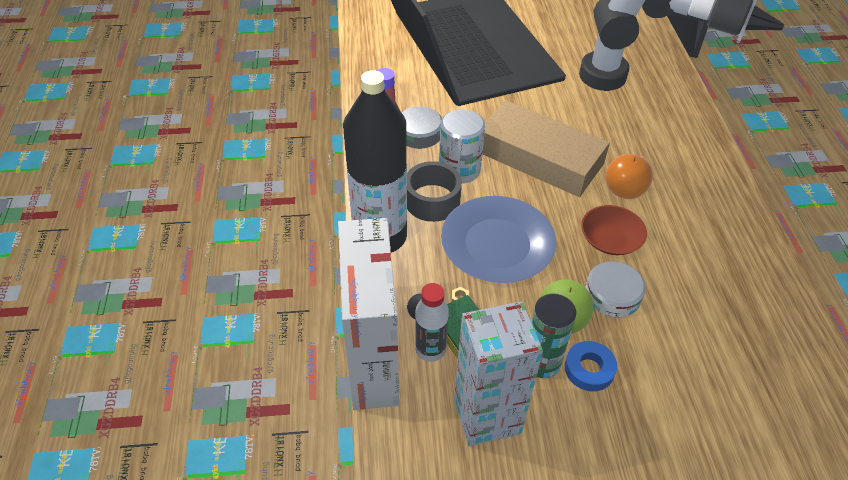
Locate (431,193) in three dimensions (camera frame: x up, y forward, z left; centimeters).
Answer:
(7.9, 125.8, -1.3)

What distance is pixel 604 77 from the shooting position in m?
1.422

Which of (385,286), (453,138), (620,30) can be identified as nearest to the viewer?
(385,286)

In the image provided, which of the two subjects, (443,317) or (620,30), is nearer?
(443,317)

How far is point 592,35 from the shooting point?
1571mm

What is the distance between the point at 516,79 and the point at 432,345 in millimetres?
658

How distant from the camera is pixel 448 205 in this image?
3.926 ft

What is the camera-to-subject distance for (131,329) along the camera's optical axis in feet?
5.960

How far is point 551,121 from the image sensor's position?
1.306 meters

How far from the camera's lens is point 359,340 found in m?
0.864

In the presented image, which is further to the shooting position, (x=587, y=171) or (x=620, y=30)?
(x=620, y=30)

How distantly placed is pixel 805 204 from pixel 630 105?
101.0cm

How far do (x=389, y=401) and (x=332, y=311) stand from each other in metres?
0.897

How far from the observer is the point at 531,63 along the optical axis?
1.483 m

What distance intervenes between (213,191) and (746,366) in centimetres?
155.3

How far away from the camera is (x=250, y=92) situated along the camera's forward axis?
2425 millimetres

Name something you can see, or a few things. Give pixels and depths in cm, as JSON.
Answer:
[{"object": "laptop", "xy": [477, 48], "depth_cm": 151.2}]

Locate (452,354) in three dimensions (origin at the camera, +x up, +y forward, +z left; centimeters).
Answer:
(-16.3, 105.1, -4.1)
